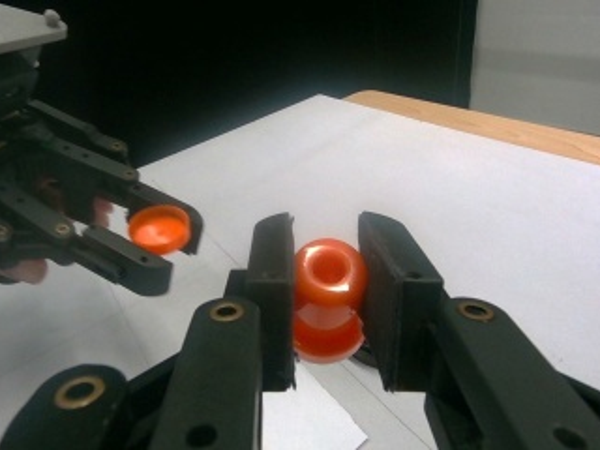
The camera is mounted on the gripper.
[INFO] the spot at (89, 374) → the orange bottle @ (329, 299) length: 4.9 cm
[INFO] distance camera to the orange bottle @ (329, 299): 9.1 cm
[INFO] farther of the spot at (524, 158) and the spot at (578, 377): The spot at (524, 158)
